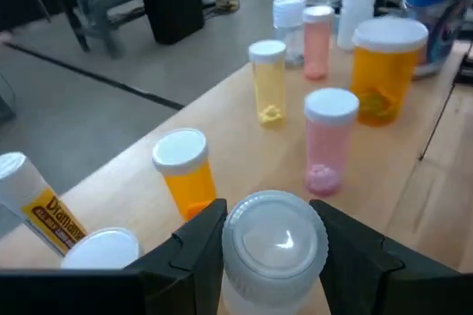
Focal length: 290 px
**Question:** If the gripper were to line up with the white cap seen at (386,34), would it shift left or right? Tell me briefly.
**Answer:** Right, no doubt.

**Question:** What is the remaining forward travel for the fingers to reach the white cap seen at (386,34)? A rough figure will do. Answer in a sentence.
**Answer:** The white cap seen at (386,34) is 116 millimetres ahead.

**Question:** How much should the hand move up or down, in its own frame, to line up with the white cap seen at (386,34)? A rough figure will do. Tell me briefly.
**Answer:** Approximately 71 millimetres up.

